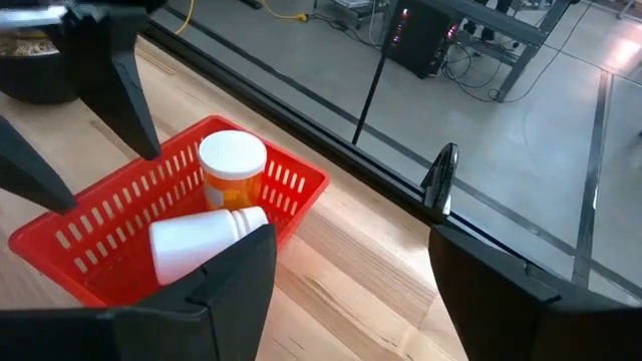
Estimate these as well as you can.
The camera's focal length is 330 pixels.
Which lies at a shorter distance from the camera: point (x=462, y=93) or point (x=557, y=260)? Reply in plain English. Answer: Point (x=557, y=260) is closest.
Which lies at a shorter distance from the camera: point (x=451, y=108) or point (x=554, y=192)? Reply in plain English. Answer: Point (x=554, y=192) is closest.
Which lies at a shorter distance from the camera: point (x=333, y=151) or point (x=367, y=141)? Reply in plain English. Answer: Point (x=333, y=151) is closest.
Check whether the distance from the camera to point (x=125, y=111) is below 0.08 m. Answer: no
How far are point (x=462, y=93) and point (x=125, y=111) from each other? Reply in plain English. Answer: 2.73 m or so.
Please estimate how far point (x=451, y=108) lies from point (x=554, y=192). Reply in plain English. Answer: It's about 0.86 m.
